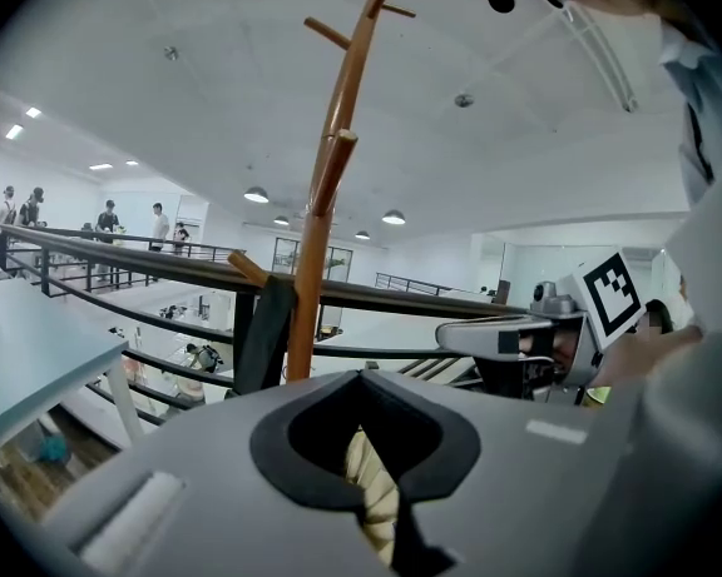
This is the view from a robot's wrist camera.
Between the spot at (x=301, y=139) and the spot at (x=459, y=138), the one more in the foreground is the spot at (x=459, y=138).
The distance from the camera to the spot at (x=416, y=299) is 618 millimeters.
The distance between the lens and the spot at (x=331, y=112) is 173 millimeters.
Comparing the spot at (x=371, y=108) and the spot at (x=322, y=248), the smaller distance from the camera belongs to the spot at (x=322, y=248).
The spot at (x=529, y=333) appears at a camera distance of 128 millimeters.
